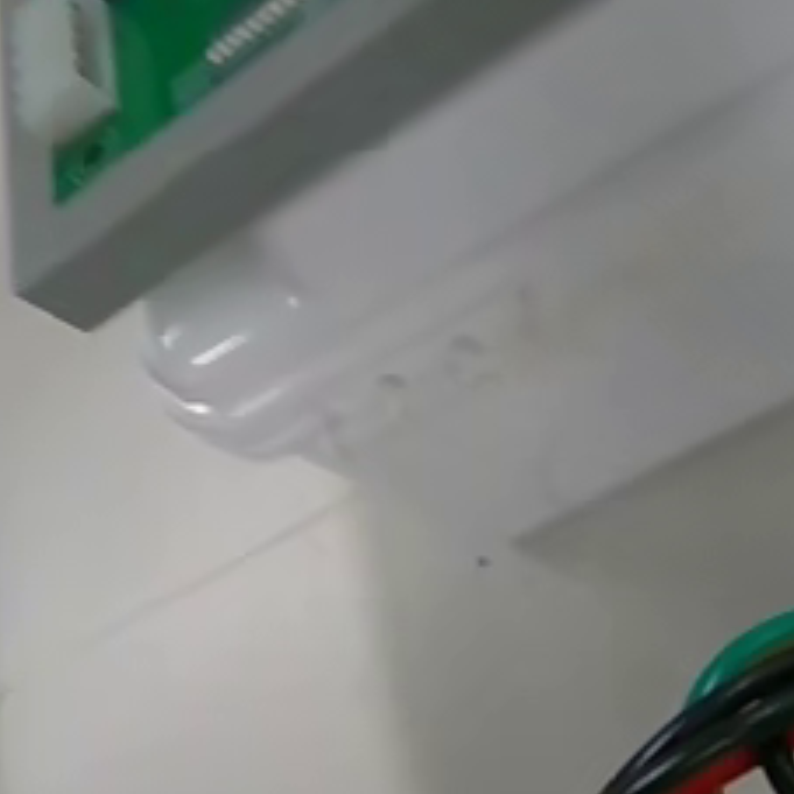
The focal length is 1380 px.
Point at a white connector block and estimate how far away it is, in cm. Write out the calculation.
Location: (64, 50)
Edge pixels: (15, 57), (113, 57)
Span in pixels = 113 - 15 = 98 px
Real span ≈ 1.4 cm
Depth = focal length × real span / span in pixels = 1380 × 1.4 / 98 = 19.7 cm
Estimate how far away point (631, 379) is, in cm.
27.8
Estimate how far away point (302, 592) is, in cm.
37.4
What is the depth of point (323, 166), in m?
0.195
